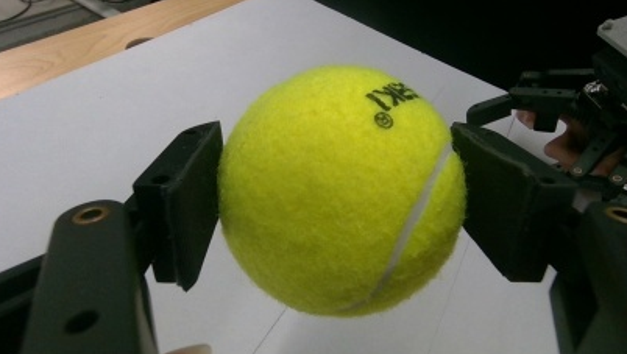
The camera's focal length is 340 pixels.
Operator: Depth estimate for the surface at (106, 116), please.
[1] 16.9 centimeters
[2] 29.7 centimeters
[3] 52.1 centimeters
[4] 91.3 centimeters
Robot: 2
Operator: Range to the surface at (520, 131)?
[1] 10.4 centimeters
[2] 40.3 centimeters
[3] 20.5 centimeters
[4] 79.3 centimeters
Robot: 2
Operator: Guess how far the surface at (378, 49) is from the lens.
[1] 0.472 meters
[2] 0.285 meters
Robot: 1
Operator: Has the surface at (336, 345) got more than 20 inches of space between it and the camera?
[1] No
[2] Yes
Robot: 1
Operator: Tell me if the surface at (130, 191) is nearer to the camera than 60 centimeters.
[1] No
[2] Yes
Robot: 2
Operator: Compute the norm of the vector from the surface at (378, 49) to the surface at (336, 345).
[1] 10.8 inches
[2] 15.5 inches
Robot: 2
